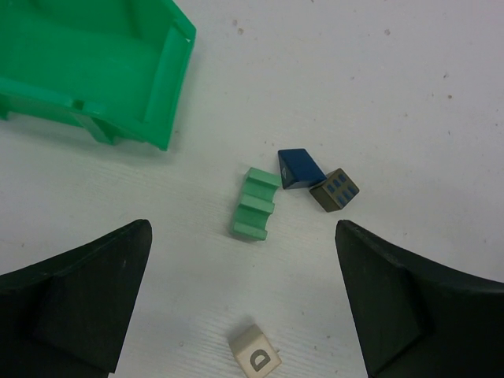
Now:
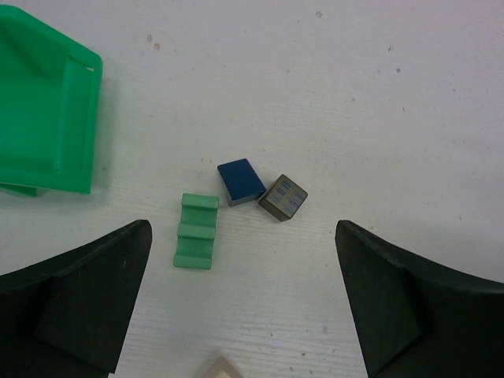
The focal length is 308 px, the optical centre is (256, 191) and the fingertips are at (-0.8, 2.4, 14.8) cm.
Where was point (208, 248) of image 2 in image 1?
[263, 222]
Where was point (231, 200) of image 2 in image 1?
[291, 182]
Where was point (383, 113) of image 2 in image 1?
[430, 132]
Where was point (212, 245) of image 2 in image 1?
[266, 220]
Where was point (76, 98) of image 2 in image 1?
[173, 63]
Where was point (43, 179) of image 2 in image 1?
[135, 126]
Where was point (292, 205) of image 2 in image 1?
[344, 198]
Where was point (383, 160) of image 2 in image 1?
[425, 175]
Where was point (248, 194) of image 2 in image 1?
[310, 178]
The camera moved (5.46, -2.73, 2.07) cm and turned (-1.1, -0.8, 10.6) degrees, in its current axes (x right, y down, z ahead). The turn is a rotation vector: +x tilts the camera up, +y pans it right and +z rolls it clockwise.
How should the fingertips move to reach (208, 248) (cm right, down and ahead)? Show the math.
In image 1: (263, 222)
Lens distortion: small
With the camera's turn undone = (263, 222) rotated by (1.1, 0.8, -10.6) degrees = (272, 214)
Shift in x = 272 - 208 = 64 px
Pixels from centre = 272 - 256 = 16 px
Depth = (focal length * move right - pixels from centre * move ahead) / shift = (308 * 5.46 - 16 * 2.07) / 64 = (1681.68 - 33.12) / 64 = 1648.56 / 64 = 25.8 cm
Right of the camera = (x - centre x) * depth / focal length = (208 - 256) * 25.8 / 308 = -4.0 cm
Down from the camera = (y - centre y) * depth / focal length = (248 - 191) * 25.8 / 308 = 4.8 cm
From the fingertips = (right, down, depth) - fingertips = (-4.0, 4.8, 25.8) - (-0.8, 2.4, 14.8) = (-3.2, 2.4, 11.0) cm
Between the fingers? no
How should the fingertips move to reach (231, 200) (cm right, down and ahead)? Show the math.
In image 1: (291, 182)
Lens distortion: small
With the camera's turn undone = (291, 182) rotated by (1.1, 0.8, -10.6) degrees = (293, 169)
Shift in x = 293 - 231 = 62 px
Pixels from centre = 293 - 256 = 37 px
Depth = (focal length * move right - pixels from centre * move ahead) / shift = (308 * 5.46 - 37 * 2.07) / 62 = (1681.68 - 76.59) / 62 = 1605.09 / 62 = 25.9 cm
Right of the camera = (x - centre x) * depth / focal length = (231 - 256) * 25.9 / 308 = -2.1 cm
Down from the camera = (y - centre y) * depth / focal length = (200 - 191) * 25.9 / 308 = 0.8 cm
From the fingertips = (right, down, depth) - fingertips = (-2.1, 0.8, 25.9) - (-0.8, 2.4, 14.8) = (-1.3, -1.6, 11.1) cm
Between the fingers? no
